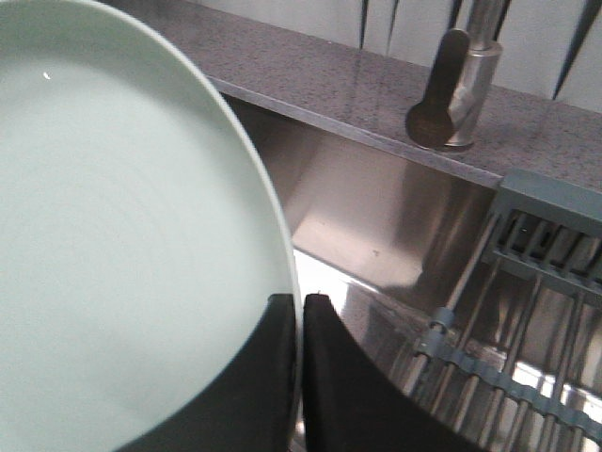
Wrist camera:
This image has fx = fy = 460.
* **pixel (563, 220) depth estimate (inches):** 15.1
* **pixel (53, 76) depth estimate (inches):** 6.0
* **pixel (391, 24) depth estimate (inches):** 22.3
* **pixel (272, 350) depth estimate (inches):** 3.4
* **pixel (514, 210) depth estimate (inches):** 15.9
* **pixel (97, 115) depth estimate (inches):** 5.9
